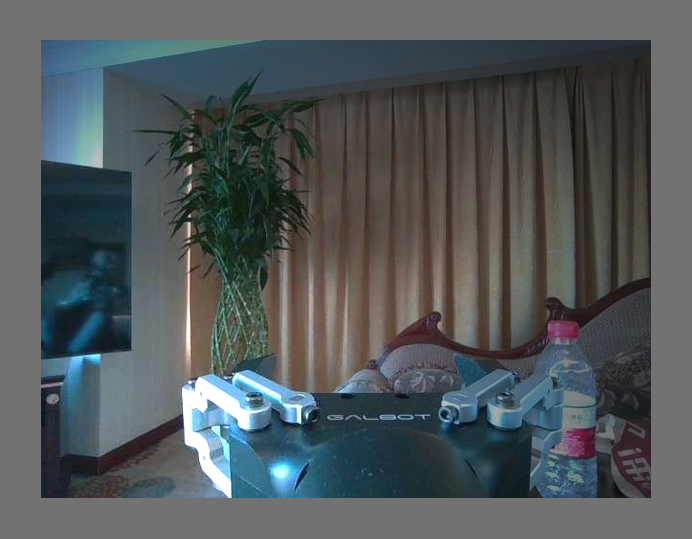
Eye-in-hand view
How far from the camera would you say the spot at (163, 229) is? 256 centimetres.
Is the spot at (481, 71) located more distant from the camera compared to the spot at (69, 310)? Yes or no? Yes.
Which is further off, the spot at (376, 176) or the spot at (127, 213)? The spot at (376, 176).
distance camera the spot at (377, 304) 254 centimetres.
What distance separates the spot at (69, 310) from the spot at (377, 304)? 172 centimetres.
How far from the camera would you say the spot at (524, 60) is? 215 centimetres.
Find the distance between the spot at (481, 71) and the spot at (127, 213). 222 centimetres.
